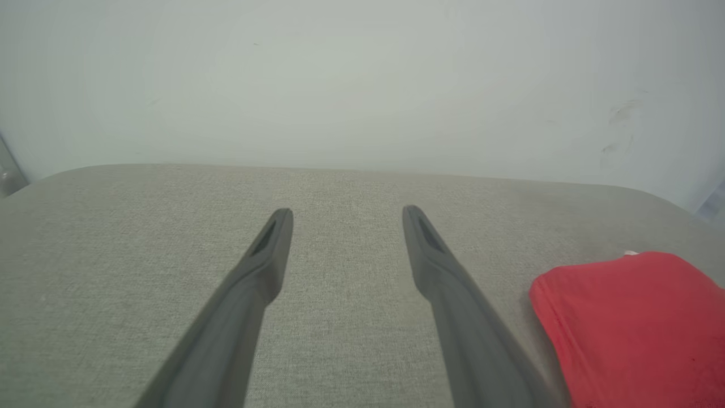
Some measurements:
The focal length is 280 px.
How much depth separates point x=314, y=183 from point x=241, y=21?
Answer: Around 3.1 inches, I think.
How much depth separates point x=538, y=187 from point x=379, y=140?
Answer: Around 6.0 inches, I think.
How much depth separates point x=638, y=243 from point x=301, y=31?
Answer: Around 5.7 inches, I think.
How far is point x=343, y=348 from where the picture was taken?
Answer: That's 7.8 inches.
